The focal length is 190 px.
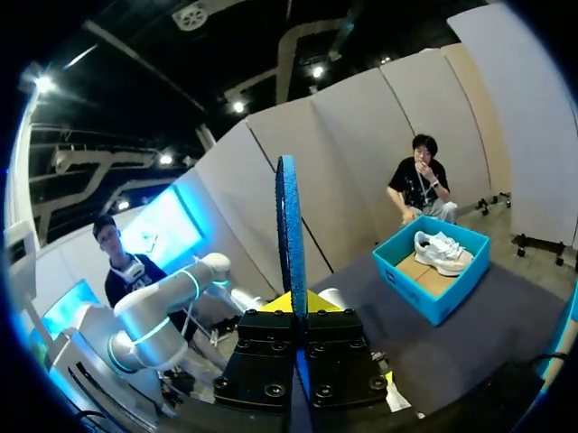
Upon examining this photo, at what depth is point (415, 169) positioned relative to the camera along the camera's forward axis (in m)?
1.349

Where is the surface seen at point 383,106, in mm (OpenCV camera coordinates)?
(810, -1139, 1506)

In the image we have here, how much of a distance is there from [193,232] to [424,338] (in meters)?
1.997

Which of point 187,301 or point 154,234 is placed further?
point 154,234

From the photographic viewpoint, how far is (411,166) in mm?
1372

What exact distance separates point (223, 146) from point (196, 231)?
889 millimetres

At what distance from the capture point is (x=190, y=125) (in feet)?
12.970

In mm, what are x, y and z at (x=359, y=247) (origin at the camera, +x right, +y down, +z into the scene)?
(627, 276, 1966)

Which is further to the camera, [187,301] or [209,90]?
[209,90]

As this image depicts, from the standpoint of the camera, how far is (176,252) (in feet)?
5.531

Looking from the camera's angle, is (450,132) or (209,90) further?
(209,90)

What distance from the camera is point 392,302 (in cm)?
60.2

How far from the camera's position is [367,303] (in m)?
0.671

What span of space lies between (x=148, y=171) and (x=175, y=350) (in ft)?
18.419

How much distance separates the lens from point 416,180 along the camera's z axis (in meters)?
1.376

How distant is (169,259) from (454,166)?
10.658 feet

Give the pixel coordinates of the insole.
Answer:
(291, 225)

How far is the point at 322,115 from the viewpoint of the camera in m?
1.665
